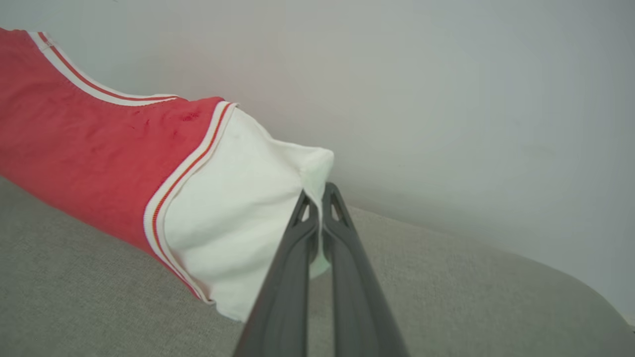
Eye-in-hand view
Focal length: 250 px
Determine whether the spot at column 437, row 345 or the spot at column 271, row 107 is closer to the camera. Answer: spot at column 437, row 345
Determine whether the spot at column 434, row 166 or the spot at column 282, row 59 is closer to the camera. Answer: spot at column 282, row 59
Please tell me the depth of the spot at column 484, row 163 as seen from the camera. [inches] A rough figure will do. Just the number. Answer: 14
